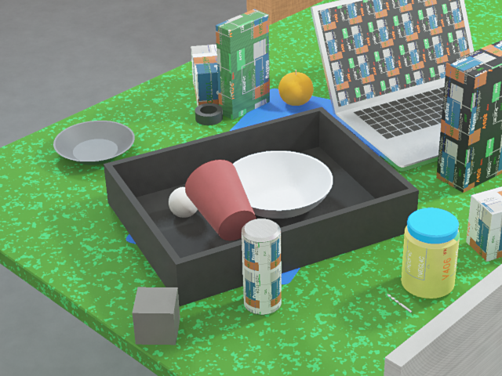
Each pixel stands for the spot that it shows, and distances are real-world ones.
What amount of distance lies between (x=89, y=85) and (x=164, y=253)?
6.796 ft

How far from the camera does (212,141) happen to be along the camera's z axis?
1.76m

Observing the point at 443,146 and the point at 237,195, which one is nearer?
the point at 237,195

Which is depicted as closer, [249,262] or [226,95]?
[249,262]

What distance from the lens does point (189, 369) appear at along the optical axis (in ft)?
4.59

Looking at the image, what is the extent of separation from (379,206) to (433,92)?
19.27 inches

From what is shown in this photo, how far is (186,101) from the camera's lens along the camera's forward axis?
2024 millimetres

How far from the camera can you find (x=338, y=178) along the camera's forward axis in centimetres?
177.8

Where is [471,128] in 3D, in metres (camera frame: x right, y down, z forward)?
(0.347, -0.095, 1.672)

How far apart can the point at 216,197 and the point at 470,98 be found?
427 mm

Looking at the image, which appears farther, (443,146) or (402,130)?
(402,130)

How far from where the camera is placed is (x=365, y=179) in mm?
1739

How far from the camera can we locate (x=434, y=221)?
1478 millimetres

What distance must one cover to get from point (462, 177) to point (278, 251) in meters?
0.43

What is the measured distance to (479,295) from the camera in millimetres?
1128

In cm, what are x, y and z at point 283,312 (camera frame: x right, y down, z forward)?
(4.6, 17.5, 149.5)

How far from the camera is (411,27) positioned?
2.00 m
